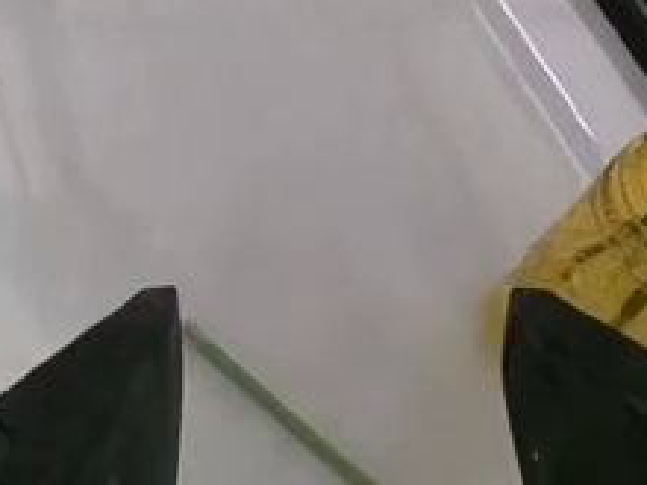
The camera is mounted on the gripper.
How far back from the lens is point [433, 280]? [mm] From the lens, point [433, 280] is about 377mm away.
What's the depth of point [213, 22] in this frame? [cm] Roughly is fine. Along the camera's viewing axis, point [213, 22] is 41cm out.
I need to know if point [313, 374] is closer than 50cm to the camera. Yes.
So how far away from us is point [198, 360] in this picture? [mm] Point [198, 360] lies at roughly 318mm from the camera.
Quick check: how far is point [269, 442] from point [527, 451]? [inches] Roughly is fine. The real-world distance between point [269, 442] and point [527, 451] is approximately 9in.
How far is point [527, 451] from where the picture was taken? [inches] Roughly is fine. Measured from the camera, point [527, 451] is 4in away.
